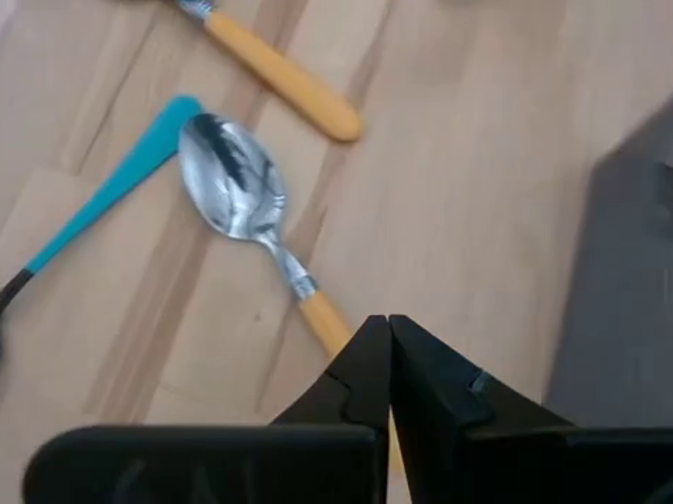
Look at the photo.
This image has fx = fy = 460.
**Where along the depth axis is the spot at pixel <31, 118>, counting from the camera? Measure in centimeters. No need to be exact. Answer in JSON.**
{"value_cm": 23}

**Distance from camera to the spot at pixel <14, 361>: does it exceed 40 centimetres? Answer in JSON.**
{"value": false}

**In this image, is the spot at pixel <330, 84> over 50 centimetres away from the camera? Answer in JSON.**
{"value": false}

**What distance separates the spot at pixel <220, 370> from the camera? Measure in centimeters. No need to be exact. Answer in JSON.**
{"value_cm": 21}

**Looking at this photo, what's the depth of the spot at pixel <331, 87>? Measure in centimeters. No need to be exact. Answer in JSON.**
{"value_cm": 24}

**What's the range from the camera to the spot at pixel <77, 153>? Measure in centimeters. No need to be exact. Answer in JSON.**
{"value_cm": 22}

**how far is it the spot at pixel <14, 361> to the spot at pixel <330, 84>
Measure in centimeters. No need to be exact. Answer in JSON.**
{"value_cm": 20}

**Checking: how far is the spot at pixel <331, 87> from the spot at pixel <31, 118>? Measure in centimeters. No need to be exact. Answer in JSON.**
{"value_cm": 15}

